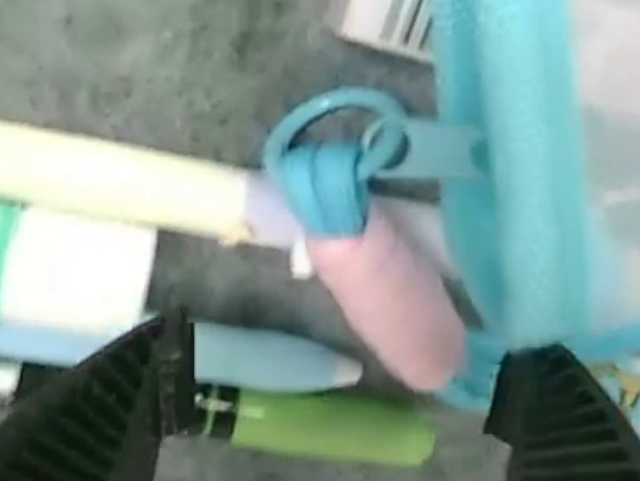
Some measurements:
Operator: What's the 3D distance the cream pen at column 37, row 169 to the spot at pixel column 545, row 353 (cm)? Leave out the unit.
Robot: 8.2
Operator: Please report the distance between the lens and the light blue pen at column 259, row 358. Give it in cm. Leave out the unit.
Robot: 14.9
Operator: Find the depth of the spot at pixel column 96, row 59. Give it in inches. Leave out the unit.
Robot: 4.8
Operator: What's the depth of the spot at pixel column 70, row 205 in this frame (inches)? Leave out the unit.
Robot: 4.7
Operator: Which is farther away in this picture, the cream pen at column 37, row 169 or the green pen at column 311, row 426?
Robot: green pen
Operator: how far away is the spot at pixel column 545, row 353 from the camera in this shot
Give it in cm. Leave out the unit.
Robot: 12.2
